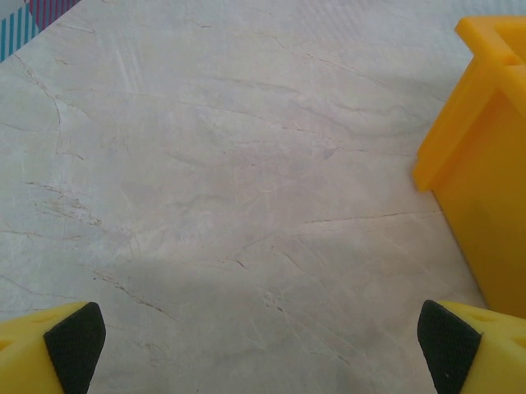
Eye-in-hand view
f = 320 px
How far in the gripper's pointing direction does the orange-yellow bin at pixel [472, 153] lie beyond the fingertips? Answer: 7.0 cm more.
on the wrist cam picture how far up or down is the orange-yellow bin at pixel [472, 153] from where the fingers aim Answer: I'd say 2.7 cm up.
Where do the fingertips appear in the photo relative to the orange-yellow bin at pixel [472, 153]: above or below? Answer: In the photo, the fingertips are below the orange-yellow bin at pixel [472, 153].
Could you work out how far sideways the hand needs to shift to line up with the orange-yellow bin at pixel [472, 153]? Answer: That's 9.5 cm to the right.
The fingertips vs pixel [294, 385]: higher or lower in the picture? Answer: In the picture, the fingertips appear higher than pixel [294, 385].
